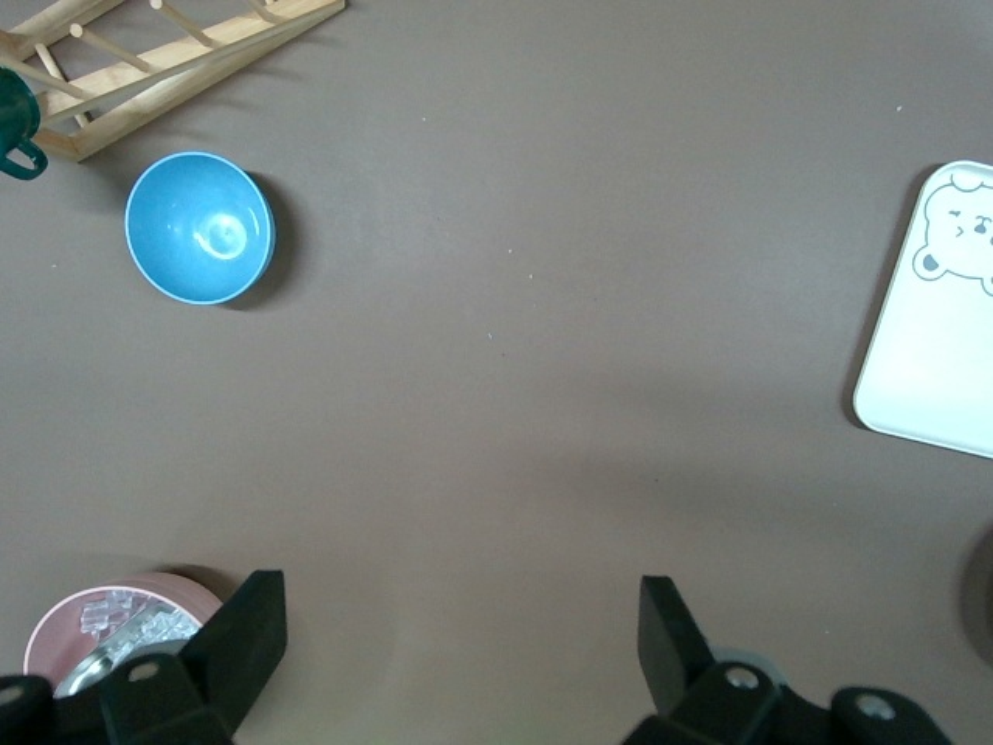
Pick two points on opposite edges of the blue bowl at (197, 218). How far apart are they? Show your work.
Actual size ≈ 13.6 cm
Edges: (200, 152), (200, 303)
Size in pixels = 303 - 152 = 151 px
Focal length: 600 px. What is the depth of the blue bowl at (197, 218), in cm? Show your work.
Distance from the camera = focal length * actual size / size in pixels = 600 * 13.6 / 151 = 54.0 cm
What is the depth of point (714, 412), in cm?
61.3
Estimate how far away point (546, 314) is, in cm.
60.1
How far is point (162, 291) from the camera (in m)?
0.550
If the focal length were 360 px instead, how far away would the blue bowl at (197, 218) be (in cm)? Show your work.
Distance from the camera = focal length * actual size / size in pixels = 360 * 13.6 / 151 = 32.4 cm
